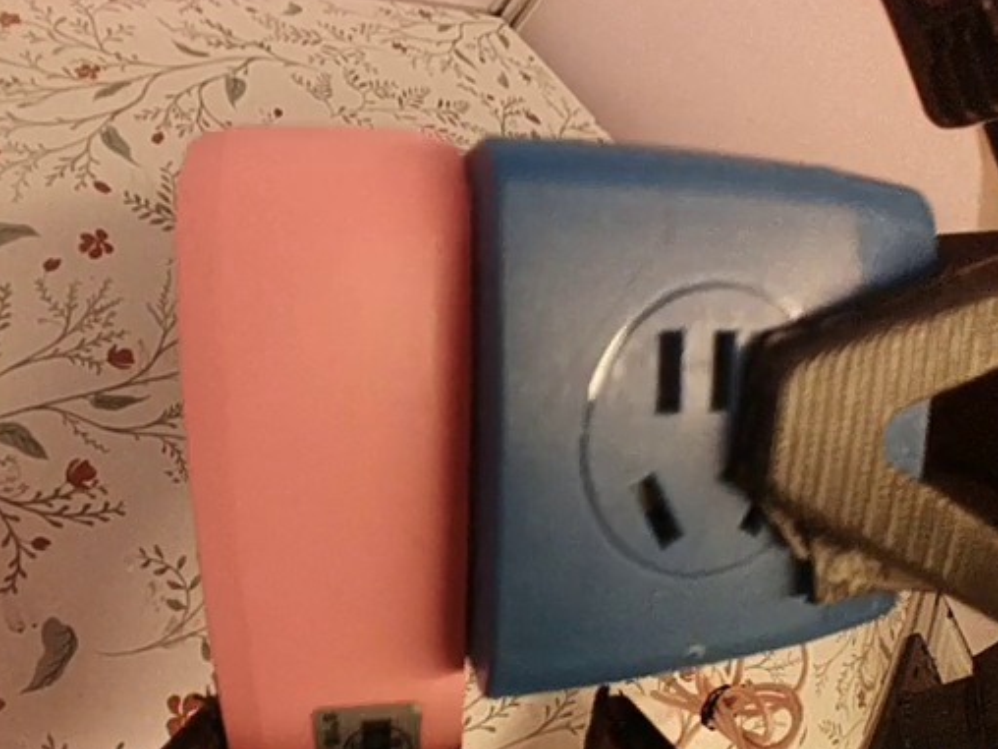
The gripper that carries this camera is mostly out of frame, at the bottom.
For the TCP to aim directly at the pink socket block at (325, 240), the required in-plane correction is 0.01 metres to the left and 0.07 metres up.
